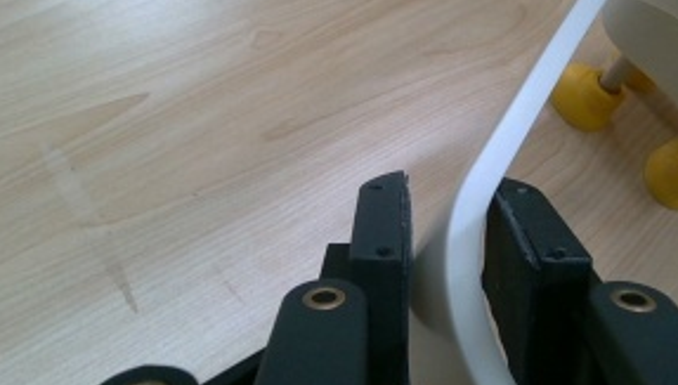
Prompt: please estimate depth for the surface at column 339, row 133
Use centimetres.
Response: 27.8 centimetres

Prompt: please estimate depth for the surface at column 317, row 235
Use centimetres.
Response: 24.8 centimetres

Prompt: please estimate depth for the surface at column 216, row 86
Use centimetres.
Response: 28.1 centimetres

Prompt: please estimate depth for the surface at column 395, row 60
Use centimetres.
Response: 30.8 centimetres

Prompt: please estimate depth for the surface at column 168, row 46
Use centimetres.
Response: 29.0 centimetres

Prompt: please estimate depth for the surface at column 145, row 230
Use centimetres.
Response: 23.9 centimetres

